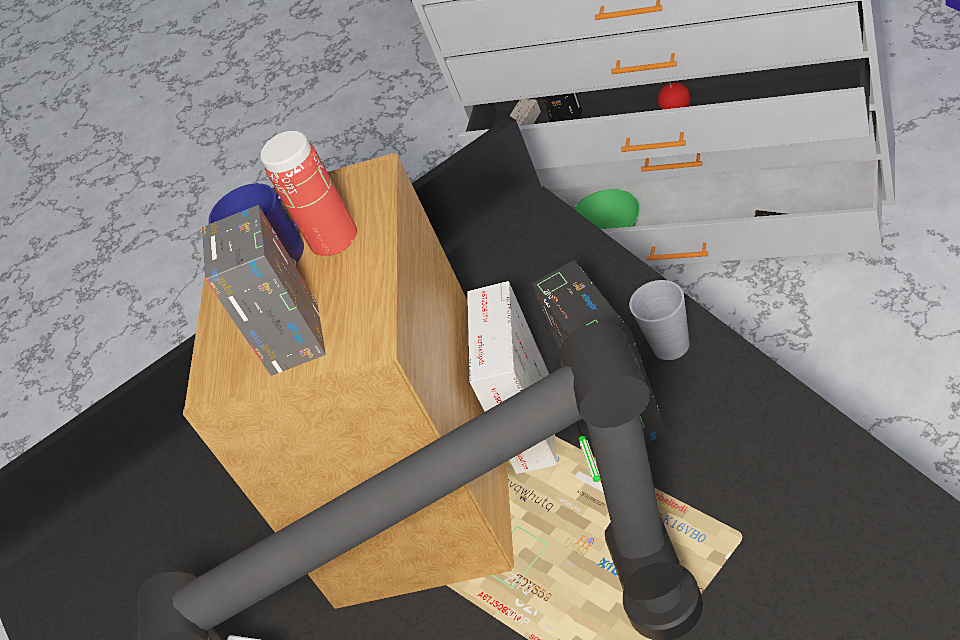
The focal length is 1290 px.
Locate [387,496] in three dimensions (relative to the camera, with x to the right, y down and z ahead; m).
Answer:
(-0.092, 0.176, 1.290)

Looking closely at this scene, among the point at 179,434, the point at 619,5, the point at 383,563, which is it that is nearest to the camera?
the point at 383,563

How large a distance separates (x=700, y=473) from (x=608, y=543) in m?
0.243

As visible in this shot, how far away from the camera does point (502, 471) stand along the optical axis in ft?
5.757

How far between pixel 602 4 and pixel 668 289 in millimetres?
889

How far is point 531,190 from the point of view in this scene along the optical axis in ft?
7.229

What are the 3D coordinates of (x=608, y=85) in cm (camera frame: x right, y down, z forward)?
(26.2, -47.9, 263.7)

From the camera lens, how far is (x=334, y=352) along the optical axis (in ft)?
4.638

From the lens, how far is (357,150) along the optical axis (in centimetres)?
347.7

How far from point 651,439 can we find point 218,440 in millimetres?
598

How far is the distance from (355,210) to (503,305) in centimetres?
25.5

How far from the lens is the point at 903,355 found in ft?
8.139

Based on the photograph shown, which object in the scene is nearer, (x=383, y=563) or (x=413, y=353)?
(x=413, y=353)

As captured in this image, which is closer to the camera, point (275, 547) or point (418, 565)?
point (275, 547)

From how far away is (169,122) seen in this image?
12.697 ft

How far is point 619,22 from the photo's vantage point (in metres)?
2.512

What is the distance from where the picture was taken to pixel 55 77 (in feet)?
14.036
